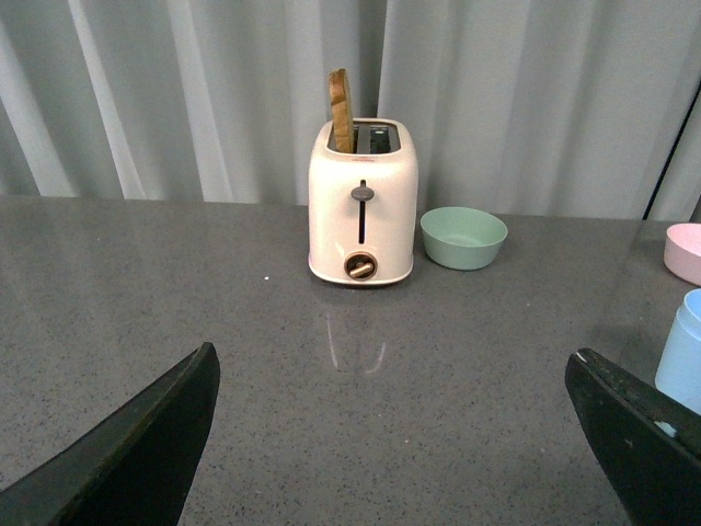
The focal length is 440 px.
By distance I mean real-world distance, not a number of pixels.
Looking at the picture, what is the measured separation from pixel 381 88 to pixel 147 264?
421 millimetres

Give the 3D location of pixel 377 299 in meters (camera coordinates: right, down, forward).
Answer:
(0.033, 0.038, 0.539)

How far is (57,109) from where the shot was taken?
28.46 inches

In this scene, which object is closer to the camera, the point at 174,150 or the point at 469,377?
the point at 469,377

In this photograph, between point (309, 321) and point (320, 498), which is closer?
point (320, 498)

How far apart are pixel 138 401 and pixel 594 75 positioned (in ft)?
2.47

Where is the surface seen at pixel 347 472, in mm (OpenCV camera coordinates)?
(-2, 159, 341)

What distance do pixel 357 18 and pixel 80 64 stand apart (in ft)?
1.44

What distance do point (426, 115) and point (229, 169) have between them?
33.6 centimetres

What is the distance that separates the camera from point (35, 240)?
666 mm

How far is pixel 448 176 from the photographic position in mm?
747

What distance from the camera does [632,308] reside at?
1.738 ft

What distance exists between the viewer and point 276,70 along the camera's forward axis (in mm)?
673

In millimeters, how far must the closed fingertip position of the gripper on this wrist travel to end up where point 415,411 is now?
314

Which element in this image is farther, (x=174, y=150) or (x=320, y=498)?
(x=174, y=150)

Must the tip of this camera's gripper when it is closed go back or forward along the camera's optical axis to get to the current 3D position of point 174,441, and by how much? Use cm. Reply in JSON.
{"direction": "back", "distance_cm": 2.2}

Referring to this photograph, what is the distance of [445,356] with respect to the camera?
1.489ft

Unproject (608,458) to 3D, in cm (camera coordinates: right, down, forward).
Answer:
(5.1, 3.8, 8.6)

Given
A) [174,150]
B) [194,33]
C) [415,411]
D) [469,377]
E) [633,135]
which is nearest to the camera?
[415,411]

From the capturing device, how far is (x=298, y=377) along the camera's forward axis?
0.43m

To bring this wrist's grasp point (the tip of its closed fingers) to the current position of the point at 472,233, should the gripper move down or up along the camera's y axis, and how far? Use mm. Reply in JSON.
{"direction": "up", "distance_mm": 75}

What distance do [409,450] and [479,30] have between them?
0.56 meters

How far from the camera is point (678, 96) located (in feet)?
2.08

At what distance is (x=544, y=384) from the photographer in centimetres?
42.3

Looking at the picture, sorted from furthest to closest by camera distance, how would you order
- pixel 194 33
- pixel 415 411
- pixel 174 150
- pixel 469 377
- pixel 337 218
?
pixel 174 150
pixel 194 33
pixel 337 218
pixel 469 377
pixel 415 411

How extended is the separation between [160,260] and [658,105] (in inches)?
30.06

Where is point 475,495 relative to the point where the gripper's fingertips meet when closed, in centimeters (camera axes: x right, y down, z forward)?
(8.5, 14.9, 22.4)
